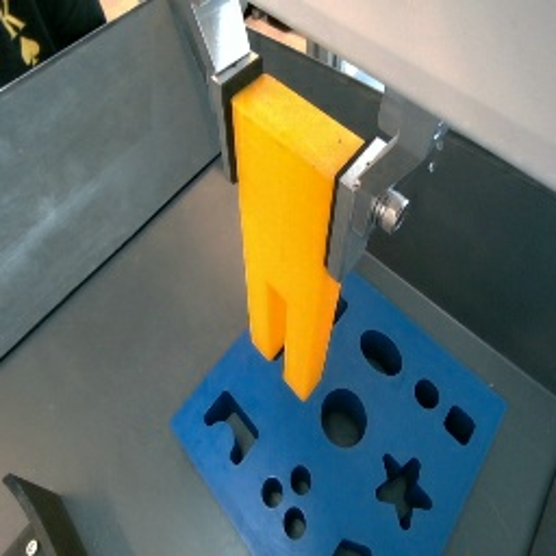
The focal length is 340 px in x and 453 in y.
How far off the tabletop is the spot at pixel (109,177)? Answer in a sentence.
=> It's 5.3 cm up.
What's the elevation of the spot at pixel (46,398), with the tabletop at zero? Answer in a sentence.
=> Its height is 0.0 cm.
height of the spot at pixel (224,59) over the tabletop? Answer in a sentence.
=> Its height is 30.4 cm.
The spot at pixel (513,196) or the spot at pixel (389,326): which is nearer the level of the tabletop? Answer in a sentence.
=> It's the spot at pixel (389,326).
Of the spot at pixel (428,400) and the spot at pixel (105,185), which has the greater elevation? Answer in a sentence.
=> The spot at pixel (105,185) is higher.
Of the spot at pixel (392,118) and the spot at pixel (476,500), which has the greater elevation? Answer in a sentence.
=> It's the spot at pixel (392,118).
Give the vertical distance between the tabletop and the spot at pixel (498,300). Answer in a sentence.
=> It's 4.4 cm up.
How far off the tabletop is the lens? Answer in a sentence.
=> The camera is at 36.8 cm.
